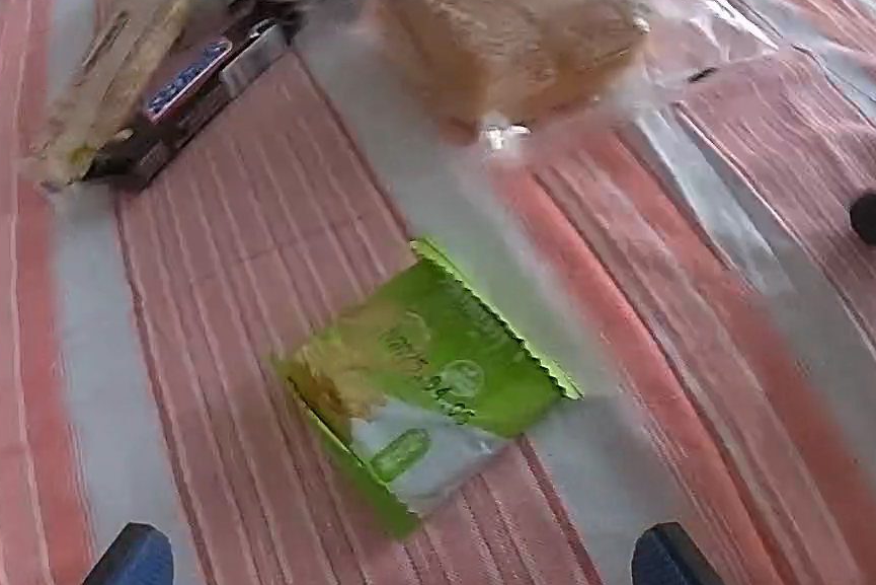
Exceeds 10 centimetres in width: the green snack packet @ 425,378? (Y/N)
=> N.
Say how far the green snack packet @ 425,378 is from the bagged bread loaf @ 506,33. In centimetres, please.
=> 9.6
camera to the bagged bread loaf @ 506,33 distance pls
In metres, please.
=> 0.152
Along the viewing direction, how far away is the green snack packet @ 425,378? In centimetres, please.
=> 15.1
